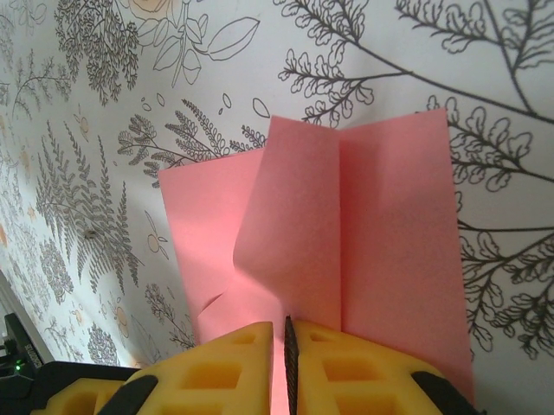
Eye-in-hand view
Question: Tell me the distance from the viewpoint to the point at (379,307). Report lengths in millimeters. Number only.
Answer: 73

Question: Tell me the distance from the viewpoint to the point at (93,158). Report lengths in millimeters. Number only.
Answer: 164

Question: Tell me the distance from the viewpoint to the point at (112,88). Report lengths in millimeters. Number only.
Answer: 137

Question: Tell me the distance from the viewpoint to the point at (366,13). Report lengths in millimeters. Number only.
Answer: 64

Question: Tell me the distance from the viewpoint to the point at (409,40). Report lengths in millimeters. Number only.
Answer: 60

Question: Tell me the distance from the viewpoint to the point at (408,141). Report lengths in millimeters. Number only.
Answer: 63

